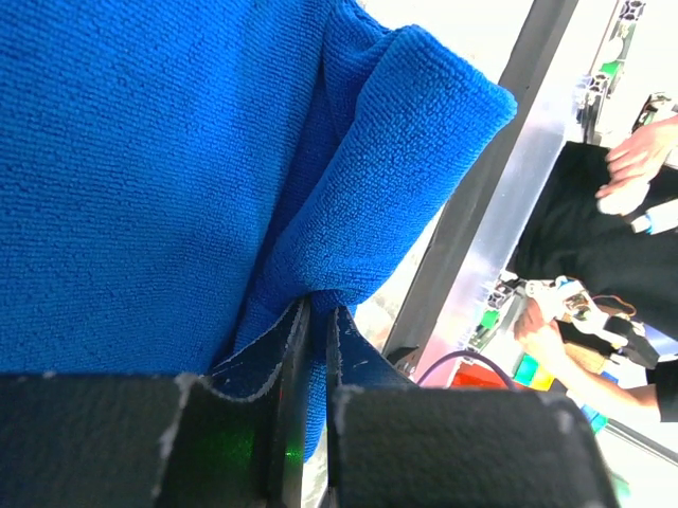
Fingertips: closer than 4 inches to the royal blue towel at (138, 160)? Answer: yep
